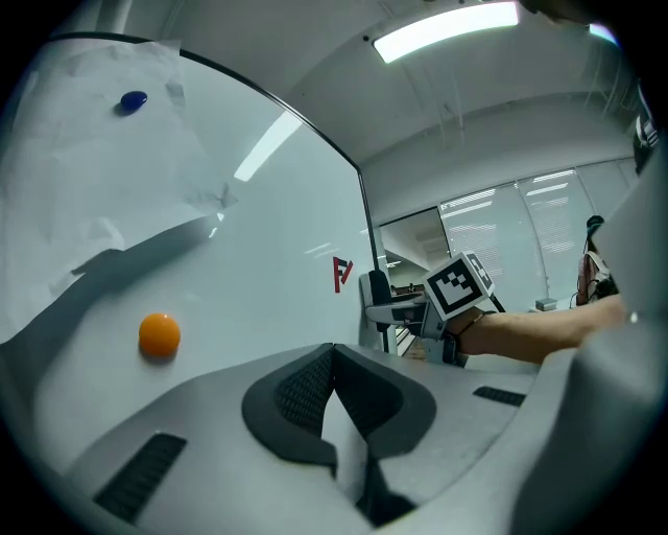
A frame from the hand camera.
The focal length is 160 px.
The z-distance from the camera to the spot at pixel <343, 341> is 23 centimetres.
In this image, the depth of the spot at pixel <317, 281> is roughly 21 centimetres.
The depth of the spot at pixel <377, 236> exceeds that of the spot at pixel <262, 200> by 213 centimetres.
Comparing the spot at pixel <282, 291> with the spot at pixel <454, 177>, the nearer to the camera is the spot at pixel <282, 291>.
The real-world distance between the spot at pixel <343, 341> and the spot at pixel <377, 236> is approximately 223 centimetres.
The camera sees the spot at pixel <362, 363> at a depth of 8 centimetres.
